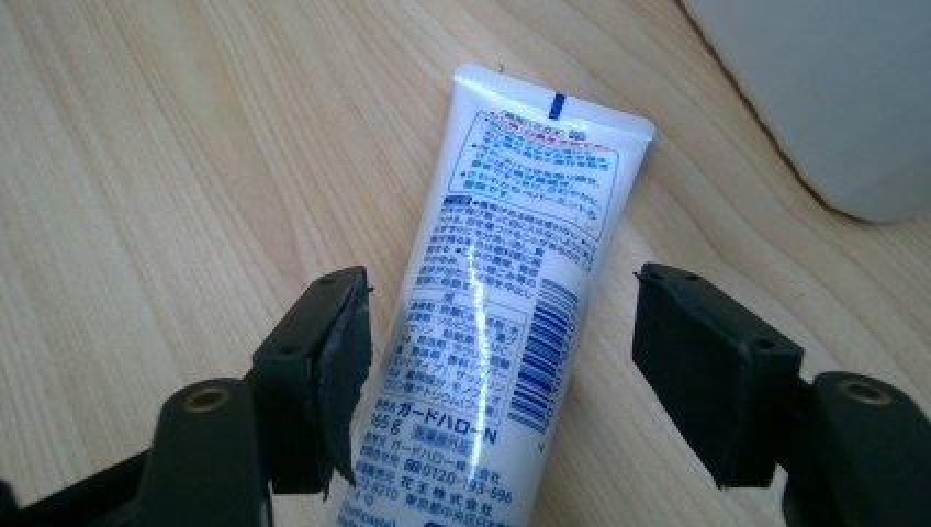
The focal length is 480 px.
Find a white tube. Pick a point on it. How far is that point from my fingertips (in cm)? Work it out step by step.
Where the fingertips would meet: pixel (502, 291), depth ≈ 11.2 cm
White tube: pixel (510, 286), depth ≈ 10.6 cm
Ahead = object depth − fingertip depth = 10.6 − 11.2 = -0.6 cm
Right of the fingertips ≈ 0.1 cm
Down from the fingertips ≈ -0.1 cm
Distance = √(ahead² + right² + down²) = √((-0.6)² + 0.1² + (-0.1)²) = 0.6 cm
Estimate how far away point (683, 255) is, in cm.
13.9
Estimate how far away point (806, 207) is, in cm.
14.4
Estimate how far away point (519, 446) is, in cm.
9.4
